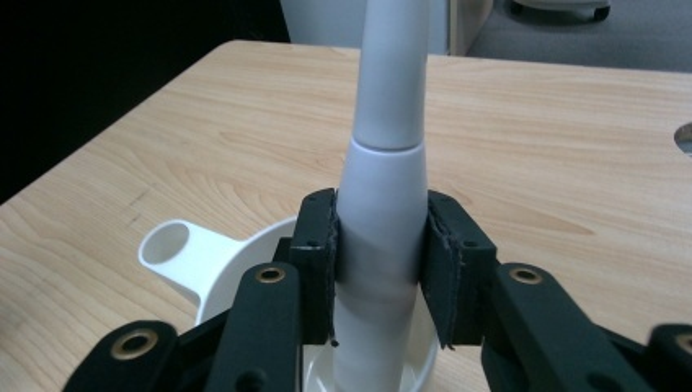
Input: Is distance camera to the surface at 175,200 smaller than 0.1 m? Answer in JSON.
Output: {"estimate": false}
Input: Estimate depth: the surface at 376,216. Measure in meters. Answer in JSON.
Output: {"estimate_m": 0.082}
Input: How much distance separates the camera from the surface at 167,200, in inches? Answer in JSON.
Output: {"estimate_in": 12.0}
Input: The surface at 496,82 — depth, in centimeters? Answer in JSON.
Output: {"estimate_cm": 32.8}
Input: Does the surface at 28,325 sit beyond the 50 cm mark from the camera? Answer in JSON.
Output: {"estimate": false}
